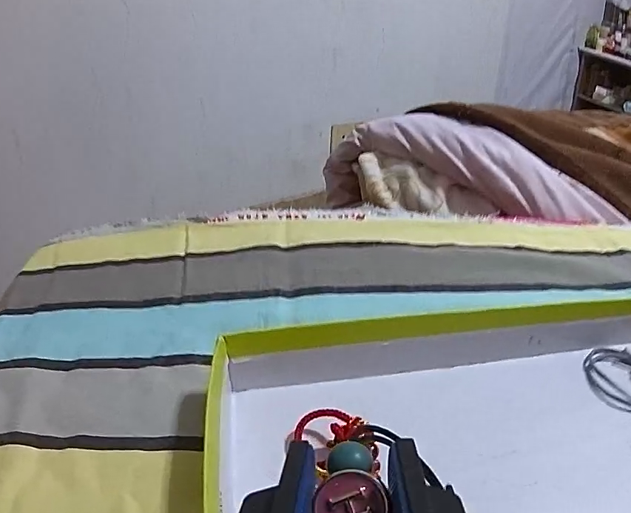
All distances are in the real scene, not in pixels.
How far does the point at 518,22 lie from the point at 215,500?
1.986 metres

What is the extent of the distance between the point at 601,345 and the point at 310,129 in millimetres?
1188

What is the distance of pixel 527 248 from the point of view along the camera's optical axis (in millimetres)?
321

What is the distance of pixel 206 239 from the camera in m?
0.322

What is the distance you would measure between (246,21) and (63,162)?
1.862ft

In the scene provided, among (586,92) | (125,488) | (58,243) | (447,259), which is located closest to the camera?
(125,488)

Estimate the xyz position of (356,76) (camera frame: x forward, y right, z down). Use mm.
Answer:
(1315, 114, -554)

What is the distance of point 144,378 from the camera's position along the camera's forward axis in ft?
0.683

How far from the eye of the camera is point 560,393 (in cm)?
19.5

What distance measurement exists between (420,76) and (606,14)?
146.1 centimetres

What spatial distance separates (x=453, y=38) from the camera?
1.439 metres

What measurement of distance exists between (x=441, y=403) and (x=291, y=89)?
46.18 inches

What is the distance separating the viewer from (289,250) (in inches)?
12.10

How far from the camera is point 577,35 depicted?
181.3 cm

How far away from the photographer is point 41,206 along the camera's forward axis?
97.8 centimetres

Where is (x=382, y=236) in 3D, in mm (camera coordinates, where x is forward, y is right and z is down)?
(323, 47, -15)

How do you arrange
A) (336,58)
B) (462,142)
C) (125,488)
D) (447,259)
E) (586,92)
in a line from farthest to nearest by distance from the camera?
(586,92) > (336,58) > (462,142) > (447,259) > (125,488)

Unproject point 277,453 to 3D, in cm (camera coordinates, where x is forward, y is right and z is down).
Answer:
(17.0, -1.6, 7.8)

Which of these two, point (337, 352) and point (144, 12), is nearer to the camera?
point (337, 352)

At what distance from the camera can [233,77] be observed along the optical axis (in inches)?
44.04

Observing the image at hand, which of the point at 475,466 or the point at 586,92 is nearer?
the point at 475,466

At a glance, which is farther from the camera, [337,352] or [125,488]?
[337,352]

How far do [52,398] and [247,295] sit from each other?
12.6 centimetres
